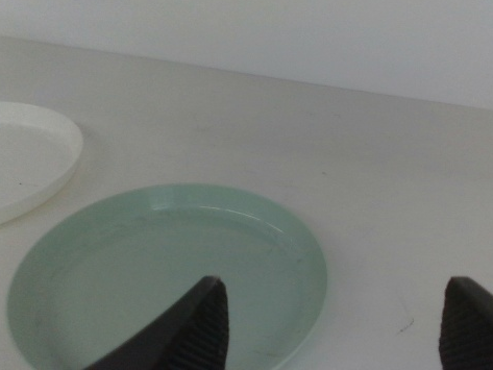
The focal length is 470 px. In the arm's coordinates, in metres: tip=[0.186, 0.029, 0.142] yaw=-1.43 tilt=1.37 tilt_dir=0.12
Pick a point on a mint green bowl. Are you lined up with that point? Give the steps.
Mint green bowl: pixel (111, 267)
Going straight down, the gripper lands: below the image
Gap right in the image: about -0.129 m
Gap up in the image: about 0.153 m
Image right, in the arm's axes = (cos(yaw), sin(yaw)) = (cos(-1.43), sin(-1.43)) = (0.140, -0.990)
Image up, in the arm's axes = (-sin(yaw), cos(yaw)) = (0.990, 0.140)
Move = gap right * image right + gap up * image up = -0.129 * (0.140, -0.990) + 0.153 * (0.990, 0.140) = (0.133, 0.149) m
Target = tip + move = (0.186, 0.029) + (0.133, 0.149) = (0.319, 0.178) m
Length of the move = sqrt(0.133^2 + 0.149^2) = 0.200 m
Lined up (within 0.02 m)? 0.200 >= 0.02, so no
